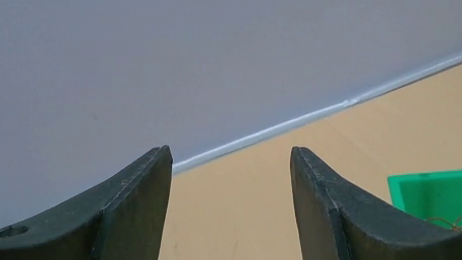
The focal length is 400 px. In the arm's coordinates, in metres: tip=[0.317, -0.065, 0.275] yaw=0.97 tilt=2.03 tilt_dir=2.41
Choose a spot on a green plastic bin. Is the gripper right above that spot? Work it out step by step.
Green plastic bin: pixel (439, 197)
Going straight down, the gripper lands: below the picture
Gap right in the picture: about 0.147 m
Gap up in the picture: about 0.184 m
Picture right, in the arm's axes = (cos(yaw), sin(yaw)) = (cos(0.97), sin(0.97)) = (0.565, 0.825)
Picture up, in the arm's axes = (-sin(yaw), cos(yaw)) = (-0.825, 0.565)
Move = gap right * picture right + gap up * picture up = 0.147 * (0.565, 0.825) + 0.184 * (-0.825, 0.565) = (-0.069, 0.225) m
Target = tip + move = (0.317, -0.065) + (-0.069, 0.225) = (0.248, 0.160) m
Length of the move = sqrt((-0.069)^2 + 0.225^2) = 0.235 m
Lined up (within 0.02 m)? 0.235 >= 0.02, so no
